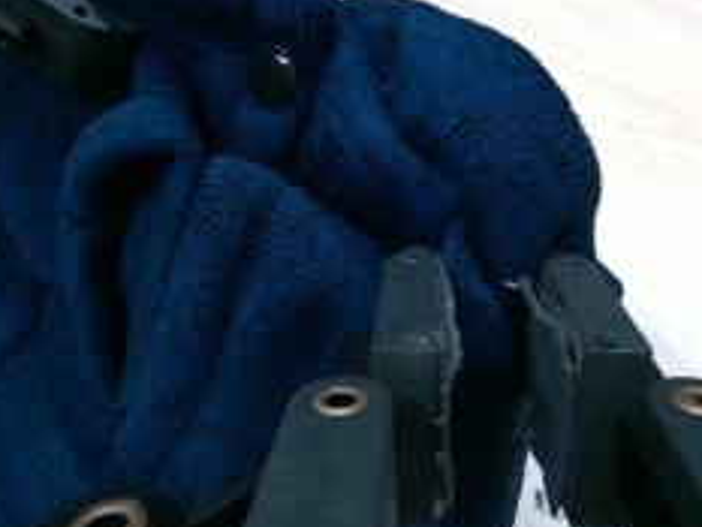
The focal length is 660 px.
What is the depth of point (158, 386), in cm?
11.1
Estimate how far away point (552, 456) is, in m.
0.082
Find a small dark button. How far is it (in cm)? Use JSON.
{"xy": [269, 76], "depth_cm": 12.8}
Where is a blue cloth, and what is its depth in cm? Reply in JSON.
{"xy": [194, 215], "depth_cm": 12.1}
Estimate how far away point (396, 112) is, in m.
0.111
